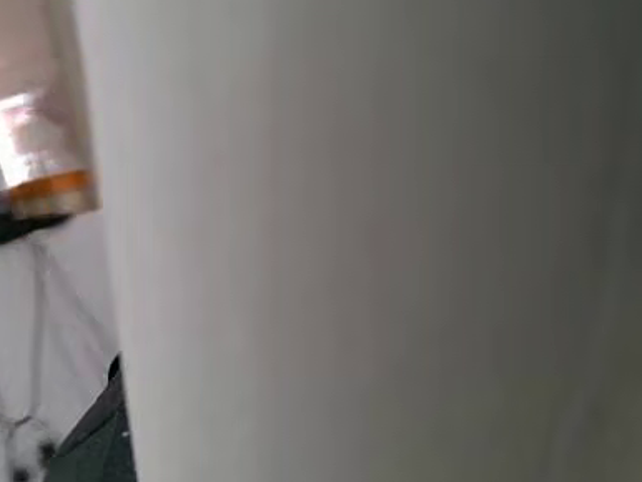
The scene depth at the spot at (409, 2) is 4.1 centimetres.
The Euclidean distance from the spot at (519, 218) to the spot at (192, 92) measures 2.3 centimetres.
From where the picture was taken, the spot at (508, 22) is about 4.1 centimetres away.
The range from the camera to the spot at (636, 117) is 4.4 centimetres.
The distance between the lens and the spot at (152, 29) is 4.5 centimetres.
The segment joining the spot at (152, 29) and the spot at (636, 117) has a length of 3.2 centimetres.
Taking depth into account, the spot at (508, 22) and the spot at (409, 2) are 0.6 centimetres apart.
Relative to the camera, the spot at (385, 152) sits at a depth of 4.4 centimetres.
